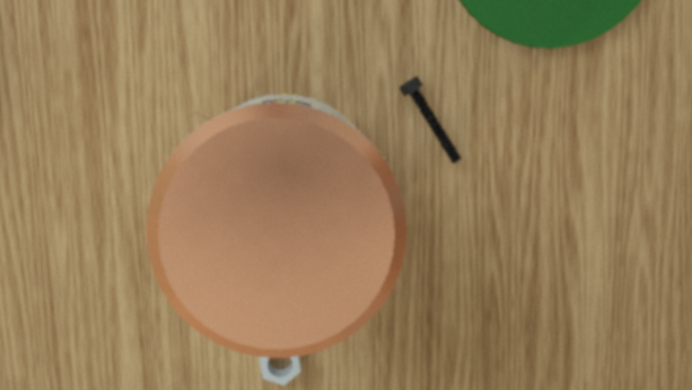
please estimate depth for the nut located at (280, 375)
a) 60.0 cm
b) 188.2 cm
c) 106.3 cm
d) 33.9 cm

d) 33.9 cm

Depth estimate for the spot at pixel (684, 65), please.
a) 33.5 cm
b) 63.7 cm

a) 33.5 cm

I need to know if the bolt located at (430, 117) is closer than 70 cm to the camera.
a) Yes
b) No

a) Yes

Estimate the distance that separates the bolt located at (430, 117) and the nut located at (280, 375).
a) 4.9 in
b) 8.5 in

a) 4.9 in

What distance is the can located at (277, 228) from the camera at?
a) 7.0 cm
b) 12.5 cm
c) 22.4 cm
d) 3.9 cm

c) 22.4 cm

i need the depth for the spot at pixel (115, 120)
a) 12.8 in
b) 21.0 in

a) 12.8 in

